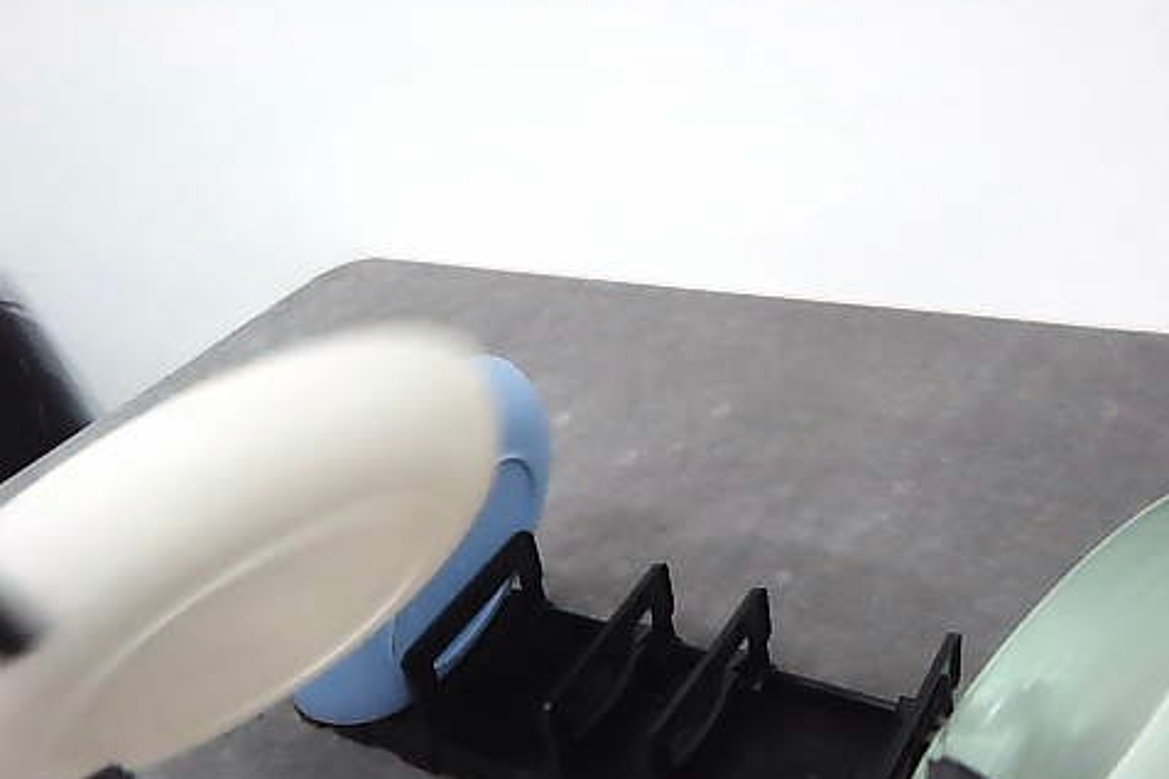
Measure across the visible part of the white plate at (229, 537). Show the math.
Physical span: about 9.8 cm
Opposite edges: (105, 434), (267, 703)
Apparent span = sqrt((267 - 105)^2 + (703 - 434)^2) = 314 px
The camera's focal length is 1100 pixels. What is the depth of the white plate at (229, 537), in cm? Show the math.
Depth = focal length * physical span / apparent span = 1100 * 9.8 / 314 = 34.3 cm
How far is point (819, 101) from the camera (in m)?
0.75
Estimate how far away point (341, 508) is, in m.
0.34
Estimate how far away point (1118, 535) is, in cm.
43.5
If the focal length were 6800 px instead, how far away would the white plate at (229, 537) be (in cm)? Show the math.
Depth = focal length * physical span / apparent span = 6800 * 9.8 / 314 = 212.2 cm
